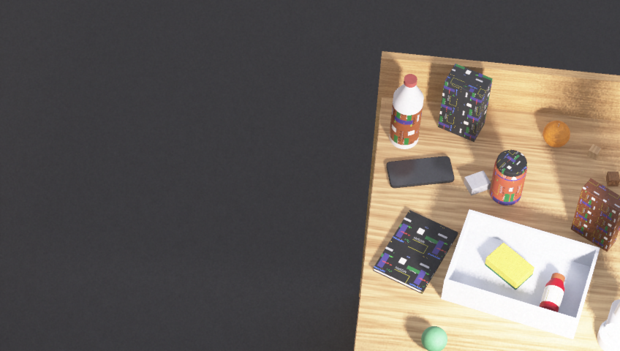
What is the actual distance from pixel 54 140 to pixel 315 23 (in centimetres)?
93.2

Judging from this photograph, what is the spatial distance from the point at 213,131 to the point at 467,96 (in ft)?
4.719

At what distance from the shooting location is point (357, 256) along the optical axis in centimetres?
480.5

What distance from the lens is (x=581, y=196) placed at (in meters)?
3.645

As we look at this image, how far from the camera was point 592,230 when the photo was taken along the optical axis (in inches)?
145.85

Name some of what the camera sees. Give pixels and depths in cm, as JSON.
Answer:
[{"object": "block", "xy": [613, 178], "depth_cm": 381.1}]

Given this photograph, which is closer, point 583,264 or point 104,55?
point 583,264

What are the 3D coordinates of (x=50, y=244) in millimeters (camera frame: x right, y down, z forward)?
(-756, 201, 4803)

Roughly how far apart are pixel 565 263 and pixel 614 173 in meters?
0.269

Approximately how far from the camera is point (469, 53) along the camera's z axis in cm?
525.9

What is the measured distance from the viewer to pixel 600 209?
3.631 m

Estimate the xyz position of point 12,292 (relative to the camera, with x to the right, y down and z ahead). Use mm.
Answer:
(-850, 333, 4706)

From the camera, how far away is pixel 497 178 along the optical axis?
372.1 cm

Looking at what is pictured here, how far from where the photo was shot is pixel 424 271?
12.036 ft

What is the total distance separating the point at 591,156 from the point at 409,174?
433 mm

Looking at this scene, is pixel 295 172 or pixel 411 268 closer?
pixel 411 268

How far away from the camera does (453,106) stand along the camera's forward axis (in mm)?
3828

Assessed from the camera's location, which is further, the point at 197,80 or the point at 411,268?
the point at 197,80
